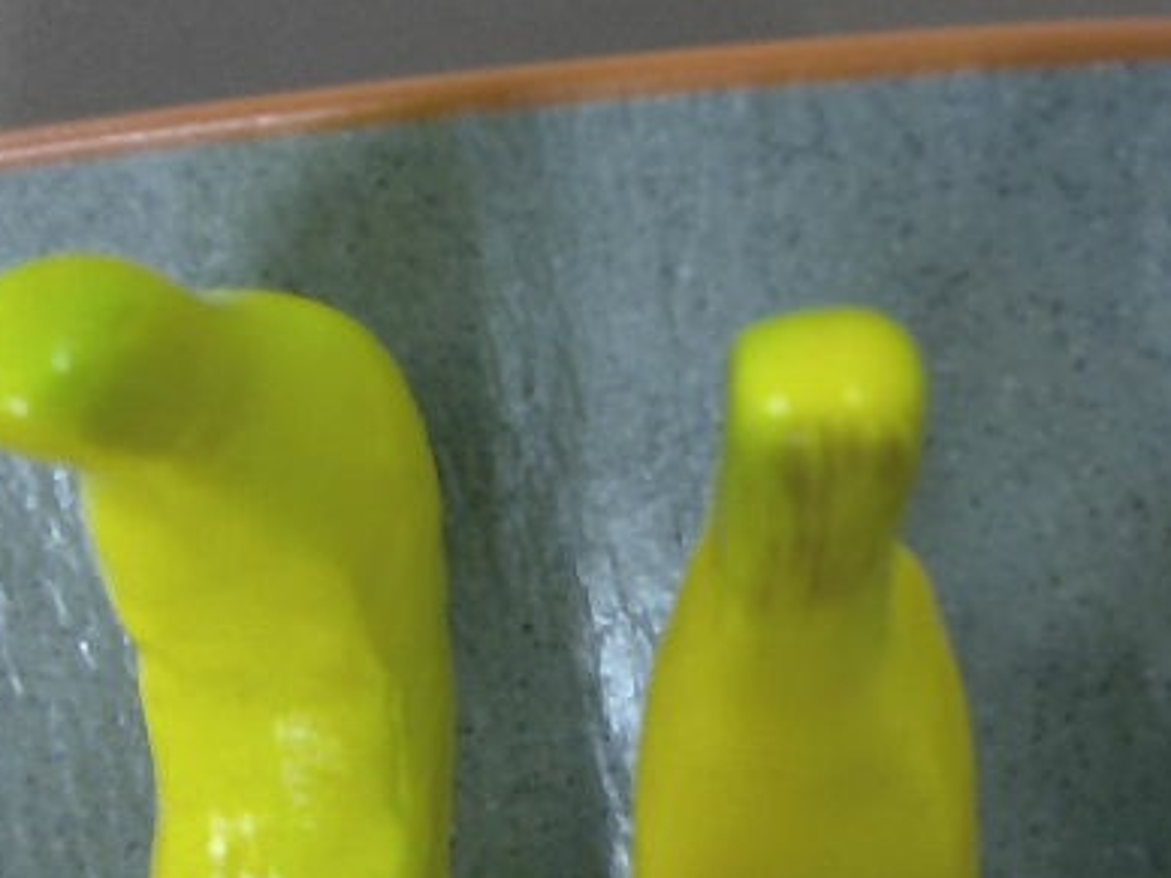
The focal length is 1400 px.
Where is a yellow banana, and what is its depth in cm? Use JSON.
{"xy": [801, 767], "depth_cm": 11.4}
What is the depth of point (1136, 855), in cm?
15.1
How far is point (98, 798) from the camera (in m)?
0.176
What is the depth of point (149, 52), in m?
0.216
